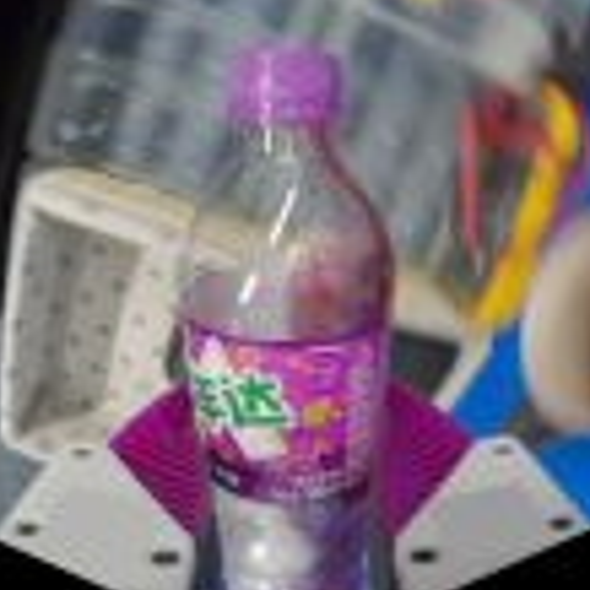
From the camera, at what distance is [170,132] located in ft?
1.07

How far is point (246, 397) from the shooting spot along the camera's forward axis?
10.5 centimetres

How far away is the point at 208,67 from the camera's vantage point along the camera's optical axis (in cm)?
31.0

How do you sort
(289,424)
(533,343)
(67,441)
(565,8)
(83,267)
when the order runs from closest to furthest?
(289,424), (533,343), (565,8), (83,267), (67,441)

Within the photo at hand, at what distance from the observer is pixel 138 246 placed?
0.35 meters

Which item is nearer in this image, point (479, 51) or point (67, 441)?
point (479, 51)

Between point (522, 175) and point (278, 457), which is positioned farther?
point (522, 175)

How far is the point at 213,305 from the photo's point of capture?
101 mm

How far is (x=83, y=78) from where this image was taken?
29.5 centimetres

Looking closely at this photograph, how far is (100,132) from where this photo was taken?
0.32 metres

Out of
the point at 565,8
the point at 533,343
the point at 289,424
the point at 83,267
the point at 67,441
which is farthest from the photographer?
the point at 67,441

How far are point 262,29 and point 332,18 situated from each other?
0.05m

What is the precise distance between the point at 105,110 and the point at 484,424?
370mm

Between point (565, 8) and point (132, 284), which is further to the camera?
point (132, 284)

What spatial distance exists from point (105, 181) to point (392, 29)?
24.5 cm

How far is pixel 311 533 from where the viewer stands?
4.89 inches

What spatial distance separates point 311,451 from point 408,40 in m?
0.33

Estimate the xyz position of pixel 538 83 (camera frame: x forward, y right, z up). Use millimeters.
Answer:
(289, 182, 145)

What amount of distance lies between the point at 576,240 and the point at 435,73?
8.29 inches

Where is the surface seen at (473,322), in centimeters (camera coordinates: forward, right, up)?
(33.2, 13.0, -2.4)

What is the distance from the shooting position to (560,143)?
276mm

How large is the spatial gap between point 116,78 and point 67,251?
0.450 ft

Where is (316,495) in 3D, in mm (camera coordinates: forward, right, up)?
(117, 6, -54)
